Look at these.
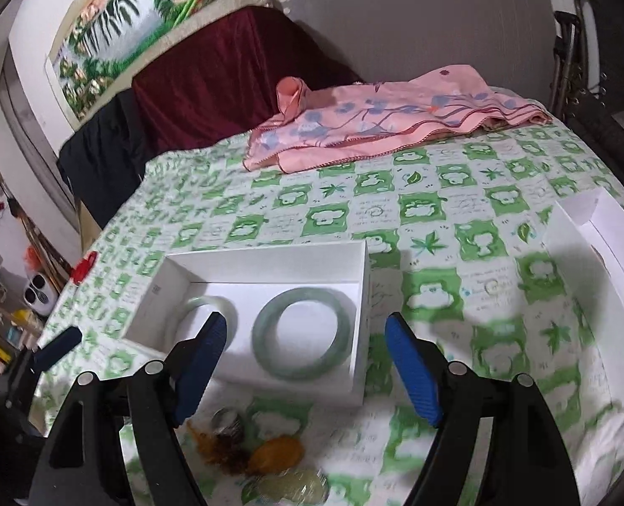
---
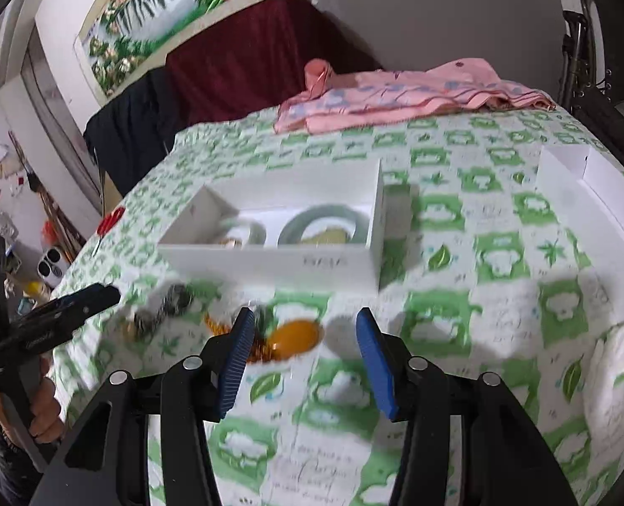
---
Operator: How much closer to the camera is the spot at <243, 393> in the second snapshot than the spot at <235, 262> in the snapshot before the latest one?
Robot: 6.2cm
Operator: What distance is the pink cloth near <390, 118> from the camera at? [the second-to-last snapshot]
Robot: 32.0cm
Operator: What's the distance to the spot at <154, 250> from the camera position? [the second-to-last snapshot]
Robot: 31.3cm
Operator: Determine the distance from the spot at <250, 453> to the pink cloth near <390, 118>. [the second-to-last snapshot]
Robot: 40.3cm
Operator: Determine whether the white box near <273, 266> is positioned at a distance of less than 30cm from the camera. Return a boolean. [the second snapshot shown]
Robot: true
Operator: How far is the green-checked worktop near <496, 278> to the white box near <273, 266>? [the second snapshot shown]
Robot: 14.6cm
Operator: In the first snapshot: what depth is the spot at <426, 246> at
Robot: 19.2cm
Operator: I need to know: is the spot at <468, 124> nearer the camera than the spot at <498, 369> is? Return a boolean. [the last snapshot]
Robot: false
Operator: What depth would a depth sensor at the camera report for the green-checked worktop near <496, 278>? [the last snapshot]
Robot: 13.5cm
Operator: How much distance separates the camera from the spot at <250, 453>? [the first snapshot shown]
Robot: 12.0cm
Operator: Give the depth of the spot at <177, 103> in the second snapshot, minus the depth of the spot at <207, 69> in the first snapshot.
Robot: 18.4cm
